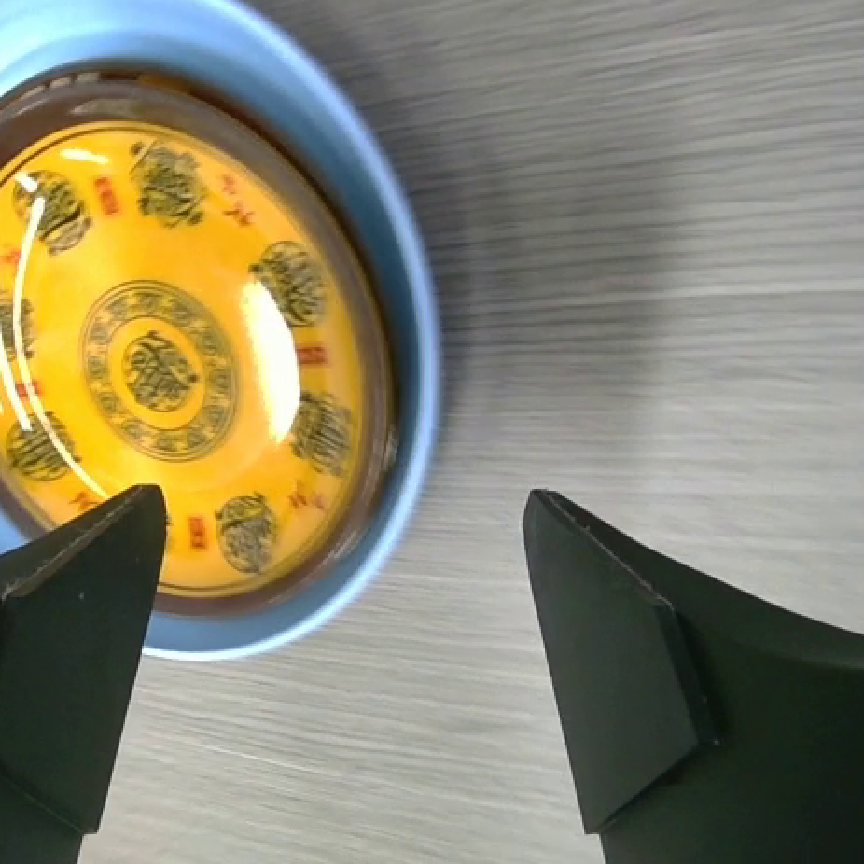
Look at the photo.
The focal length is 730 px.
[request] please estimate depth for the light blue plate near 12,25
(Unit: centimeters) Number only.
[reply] 18.9
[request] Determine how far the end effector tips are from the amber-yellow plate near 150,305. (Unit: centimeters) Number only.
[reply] 9.3
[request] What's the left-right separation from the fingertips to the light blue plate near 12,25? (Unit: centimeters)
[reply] 8.7 left
